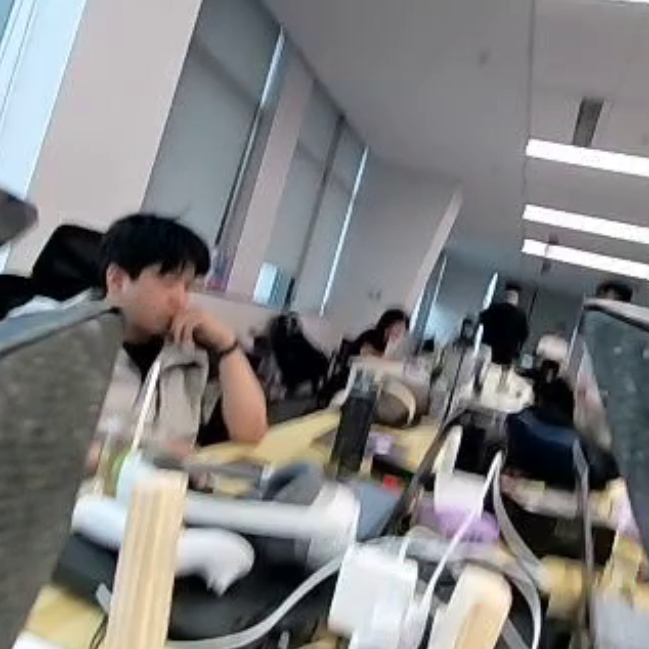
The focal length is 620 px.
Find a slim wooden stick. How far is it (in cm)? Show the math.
Location: (144, 572)
Edge pixels: (113, 600), (168, 607)
Span in pixels = sqrt((168 - 113)^2 + (607 - 600)^2) = 55 px
Physical span ≈ 2.7 cm
Depth = focal length * physical span / span in pixels = 620 * 2.7 / 55 = 30.4 cm
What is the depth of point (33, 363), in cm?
7.5
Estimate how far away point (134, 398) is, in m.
1.204
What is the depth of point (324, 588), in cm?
70.8
